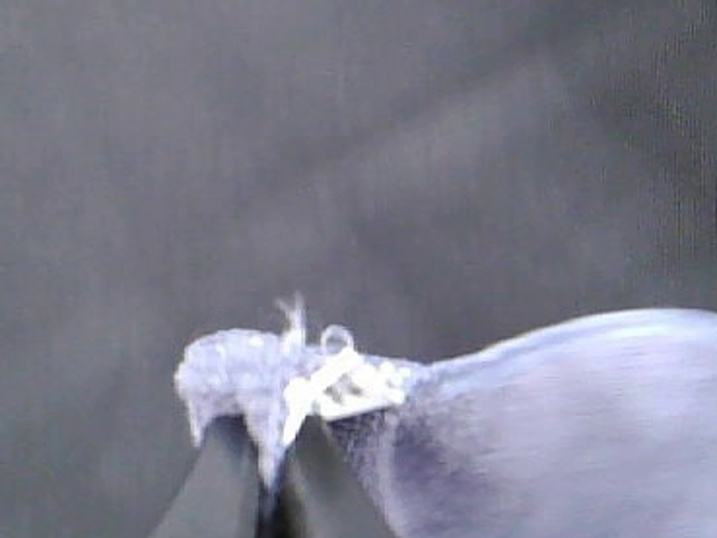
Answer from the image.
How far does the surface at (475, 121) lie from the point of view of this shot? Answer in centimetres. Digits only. 60.3
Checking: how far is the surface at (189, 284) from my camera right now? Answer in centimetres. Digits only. 56.8
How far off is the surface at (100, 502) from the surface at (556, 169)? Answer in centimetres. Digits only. 32.1
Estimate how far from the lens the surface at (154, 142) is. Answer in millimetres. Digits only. 624
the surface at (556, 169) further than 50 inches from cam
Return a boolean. false
